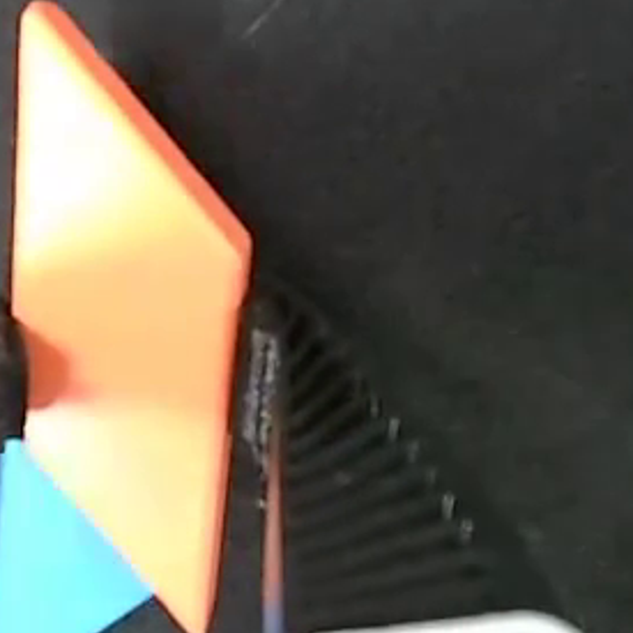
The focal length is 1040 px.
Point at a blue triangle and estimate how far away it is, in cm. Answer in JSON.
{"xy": [60, 585], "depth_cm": 14.3}
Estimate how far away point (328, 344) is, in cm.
11.5
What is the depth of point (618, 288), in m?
0.132
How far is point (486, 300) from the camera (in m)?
0.134
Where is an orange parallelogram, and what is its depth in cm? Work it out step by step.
Location: (127, 247)
Opposite edges: (17, 316), (236, 323)
Apparent size = sqrt((236 - 17)^2 + (323 - 316)^2) = 219 px
Real size: about 2.7 cm
Distance = focal length * real size / apparent size = 1040 * 2.7 / 219 = 12.8 cm
